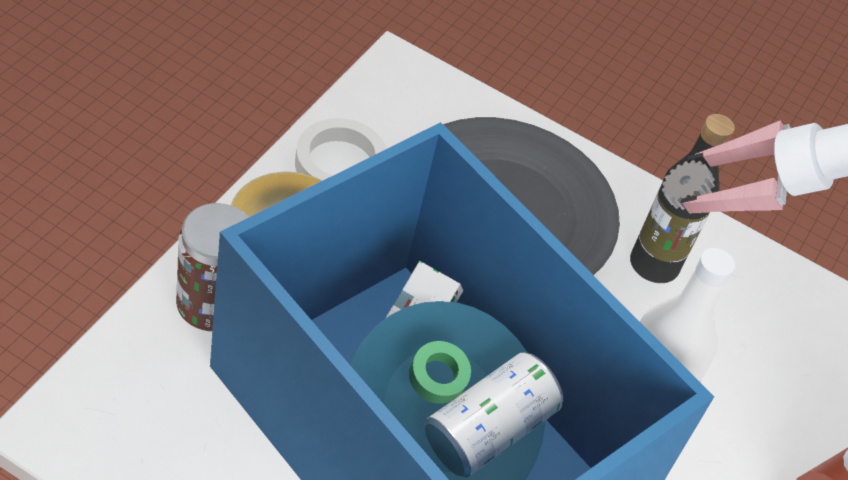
the can near 494,414 distance to camera (cm) = 129
the gear near 687,182 distance to camera (cm) = 140
the bottle near 672,225 distance to camera (cm) = 151
point 531,268 distance to camera (cm) = 135
point 552,347 distance to camera (cm) = 138
point 425,124 distance to camera (cm) = 168
spatial distance the bottle near 672,225 to point 425,124 (cm) = 34
